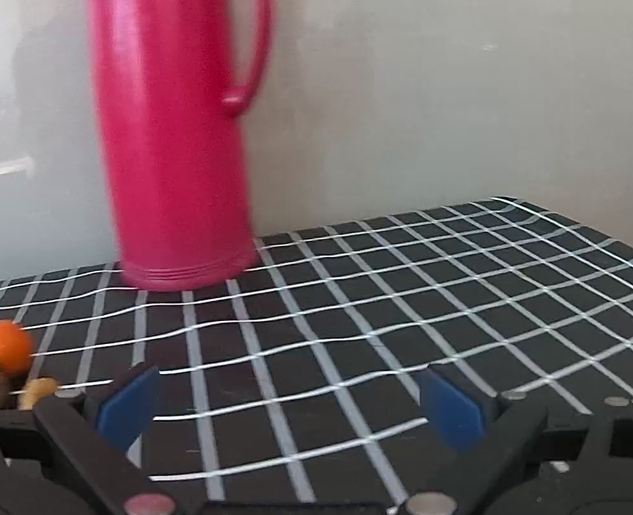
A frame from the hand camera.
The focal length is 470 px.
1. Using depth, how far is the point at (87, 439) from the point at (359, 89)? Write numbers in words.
Four hundred ninety-five millimetres.
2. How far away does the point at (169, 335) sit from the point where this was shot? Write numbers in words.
Three hundred twenty-three millimetres.
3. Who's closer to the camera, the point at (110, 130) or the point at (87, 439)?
The point at (87, 439).
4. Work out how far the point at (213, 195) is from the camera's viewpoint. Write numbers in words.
Three hundred eighty-five millimetres.
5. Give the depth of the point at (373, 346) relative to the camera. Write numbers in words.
Three hundred millimetres.
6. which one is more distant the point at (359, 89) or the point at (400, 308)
The point at (359, 89).
